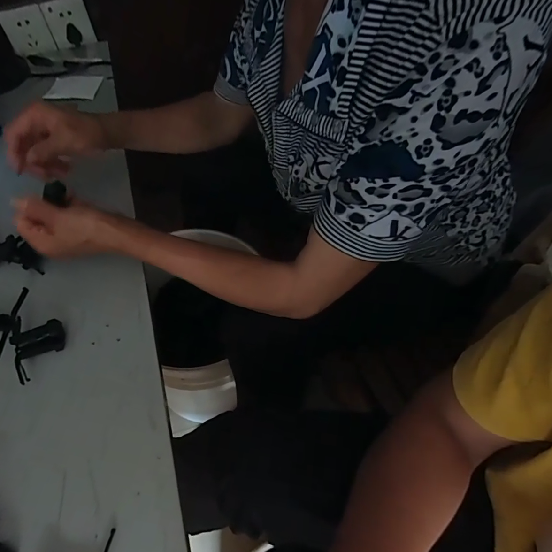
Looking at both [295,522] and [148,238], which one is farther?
[148,238]

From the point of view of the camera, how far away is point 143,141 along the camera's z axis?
1.691ft

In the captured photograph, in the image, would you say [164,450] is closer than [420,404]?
Yes

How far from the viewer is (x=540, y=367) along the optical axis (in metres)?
0.25

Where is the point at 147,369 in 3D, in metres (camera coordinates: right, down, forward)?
(-0.130, 0.094, 0.352)

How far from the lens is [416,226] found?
0.35 m

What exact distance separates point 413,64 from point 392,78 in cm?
1.7

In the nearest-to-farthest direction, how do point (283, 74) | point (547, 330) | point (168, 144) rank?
point (547, 330) → point (283, 74) → point (168, 144)

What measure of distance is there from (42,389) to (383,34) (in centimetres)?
42.6

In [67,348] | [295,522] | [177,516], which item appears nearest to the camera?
[177,516]

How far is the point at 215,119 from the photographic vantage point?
0.56 meters

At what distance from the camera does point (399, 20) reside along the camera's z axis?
294 millimetres

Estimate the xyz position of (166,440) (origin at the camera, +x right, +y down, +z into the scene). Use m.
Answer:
(-0.099, 0.147, 0.315)

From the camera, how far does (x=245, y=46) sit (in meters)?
0.48

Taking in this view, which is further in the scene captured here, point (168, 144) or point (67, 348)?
point (168, 144)

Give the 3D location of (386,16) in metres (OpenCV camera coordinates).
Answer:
(0.078, -0.191, 0.295)

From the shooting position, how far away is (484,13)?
25.5cm

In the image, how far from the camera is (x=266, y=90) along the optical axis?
1.403 feet

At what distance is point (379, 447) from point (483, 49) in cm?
30.2

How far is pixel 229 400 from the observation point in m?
0.73

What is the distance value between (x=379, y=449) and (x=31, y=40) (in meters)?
1.01

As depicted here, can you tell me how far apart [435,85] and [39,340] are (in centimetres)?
39.7

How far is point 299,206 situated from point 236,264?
4.13 inches
